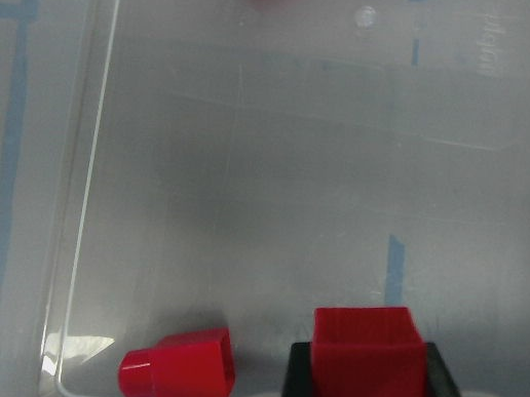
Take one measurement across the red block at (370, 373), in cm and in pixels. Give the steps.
Actual size ≈ 3.2 cm
Edges: (312, 373), (425, 373)
Apparent size = 425 − 312 = 113 px
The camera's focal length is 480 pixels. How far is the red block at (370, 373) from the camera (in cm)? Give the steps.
Distance from the camera = focal length × actual size / apparent size = 480 × 3.2 / 113 = 13.6 cm
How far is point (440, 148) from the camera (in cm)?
29.7
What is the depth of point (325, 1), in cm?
29.8
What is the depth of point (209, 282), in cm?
28.4
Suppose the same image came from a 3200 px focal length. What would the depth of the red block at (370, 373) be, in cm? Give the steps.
Distance from the camera = focal length × actual size / apparent size = 3200 × 3.2 / 113 = 90.6 cm
